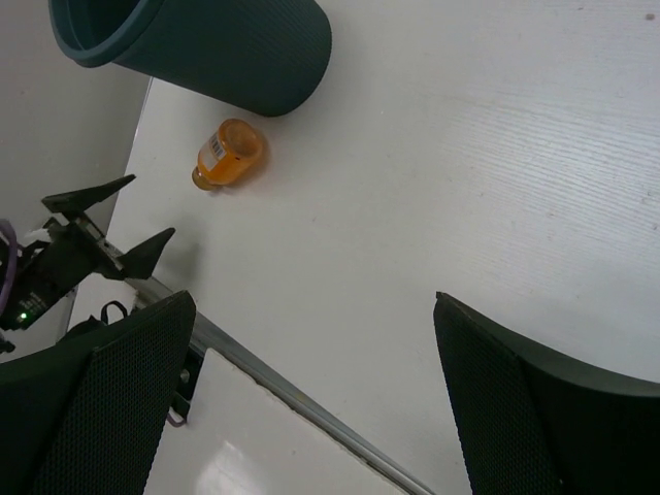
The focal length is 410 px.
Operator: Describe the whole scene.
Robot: A pale tabletop fills most of the view, with a dark teal ribbed container and an orange bottle lying near its far edge. Two dark gripper fingers come in from the bottom corners. On the left, another black robotic gripper with small green lights and some cabling is visible next to a metal rail.
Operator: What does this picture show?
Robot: It shows a robot gripper's view of a light-coloured table holding an orange bottle and a dark teal container, with another black gripper off to the left.
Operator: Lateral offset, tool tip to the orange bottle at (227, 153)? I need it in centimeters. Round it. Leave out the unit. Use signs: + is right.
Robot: -13
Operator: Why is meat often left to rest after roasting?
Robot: Resting helps the meat hold on to its juices, so less liquid runs out when it is carved.
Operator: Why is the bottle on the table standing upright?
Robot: It isn't standing upright; the bottle is lying on its side.
